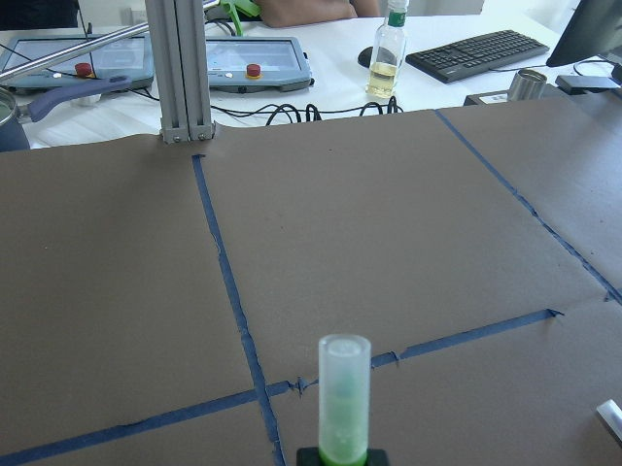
| closest to lens, the spot at pixel (x=334, y=40) or the spot at pixel (x=347, y=354) | the spot at pixel (x=347, y=354) |
| estimated depth of the spot at pixel (x=422, y=115) | 738mm |
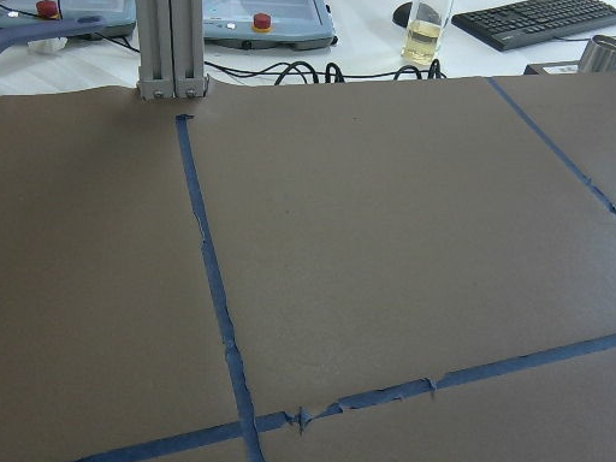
| closest to lens, the spot at pixel (x=58, y=120) or the spot at pixel (x=304, y=282) | the spot at pixel (x=304, y=282) |
| estimated depth of the spot at pixel (x=80, y=368) | 365mm |
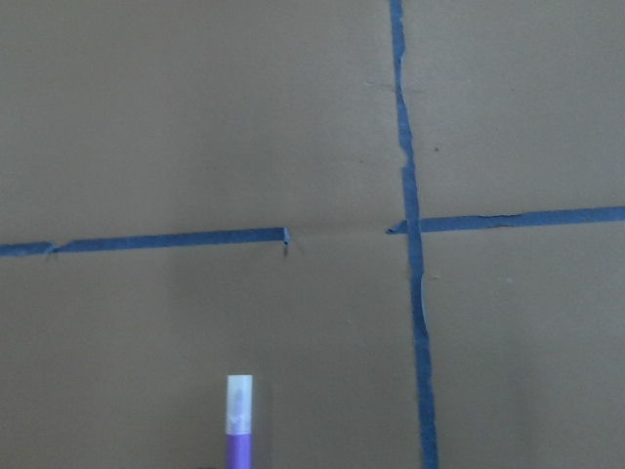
| estimated depth of the spot at pixel (x=538, y=388) | 281mm |
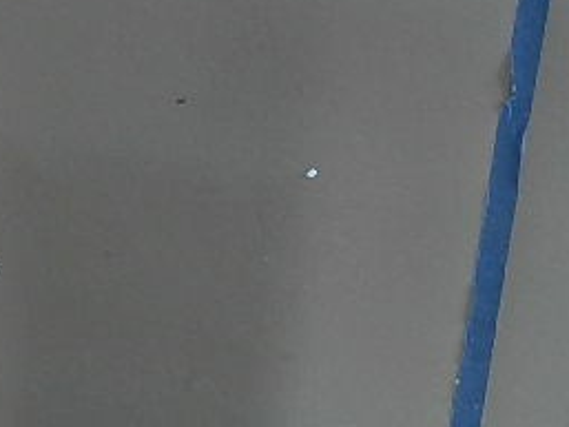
| estimated depth of the spot at pixel (x=485, y=116) | 332mm |
